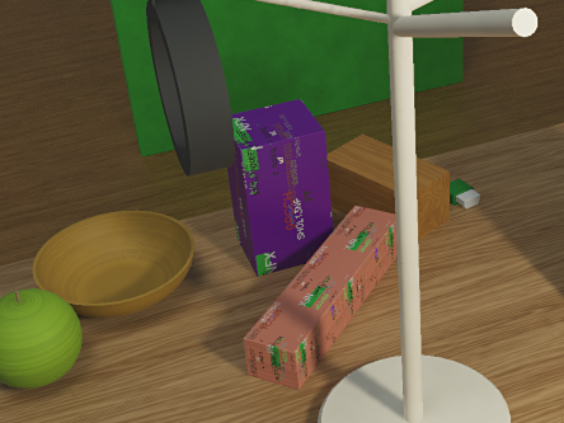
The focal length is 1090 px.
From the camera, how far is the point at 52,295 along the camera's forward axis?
87.5 cm

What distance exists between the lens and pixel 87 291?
0.979 m

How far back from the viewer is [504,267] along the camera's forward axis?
0.957 m

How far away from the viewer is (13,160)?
102.66 inches

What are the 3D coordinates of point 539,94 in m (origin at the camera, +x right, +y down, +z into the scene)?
(0.633, -0.288, 2.651)

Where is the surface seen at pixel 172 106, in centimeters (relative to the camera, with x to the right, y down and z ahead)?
(-6.3, -6.1, 64.0)

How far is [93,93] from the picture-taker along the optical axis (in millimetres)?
2865

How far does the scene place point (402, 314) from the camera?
2.419 ft

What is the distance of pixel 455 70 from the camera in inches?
106.80

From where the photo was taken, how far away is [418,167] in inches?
39.70
